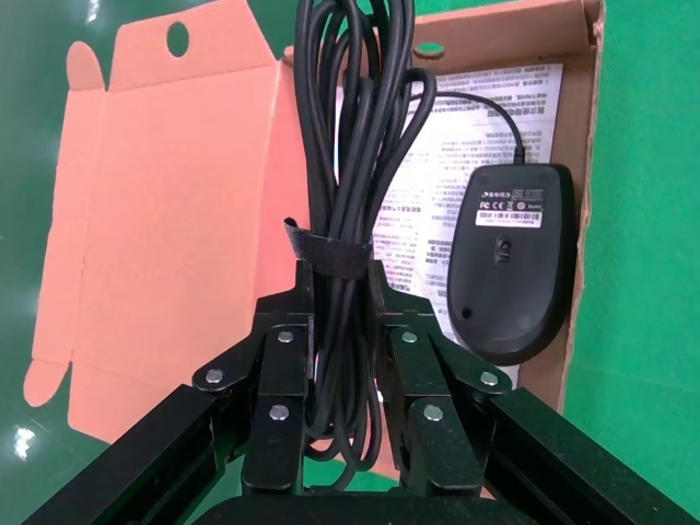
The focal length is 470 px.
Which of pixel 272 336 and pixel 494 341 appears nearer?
pixel 272 336

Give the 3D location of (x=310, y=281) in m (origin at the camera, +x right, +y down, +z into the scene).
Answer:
(-0.013, 0.006, 0.143)

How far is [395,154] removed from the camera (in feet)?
0.478

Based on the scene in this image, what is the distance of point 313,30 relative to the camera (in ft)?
0.456

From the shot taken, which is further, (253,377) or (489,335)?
(489,335)

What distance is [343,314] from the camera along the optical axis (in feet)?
0.491

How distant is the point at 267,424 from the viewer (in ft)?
0.292

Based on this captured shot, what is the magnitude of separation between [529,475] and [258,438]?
0.054 m

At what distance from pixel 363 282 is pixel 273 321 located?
0.128ft

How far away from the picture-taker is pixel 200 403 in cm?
9.4

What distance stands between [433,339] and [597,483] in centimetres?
4.6

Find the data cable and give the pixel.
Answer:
(346, 163)

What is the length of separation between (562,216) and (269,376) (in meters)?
0.196

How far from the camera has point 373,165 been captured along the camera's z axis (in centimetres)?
14.1

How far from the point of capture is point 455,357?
11.7cm

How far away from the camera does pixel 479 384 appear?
4.23 inches

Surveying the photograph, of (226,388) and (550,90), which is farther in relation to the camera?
(550,90)

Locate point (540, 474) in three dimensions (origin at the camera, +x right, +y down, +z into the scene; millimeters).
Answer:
(36, 40, 95)
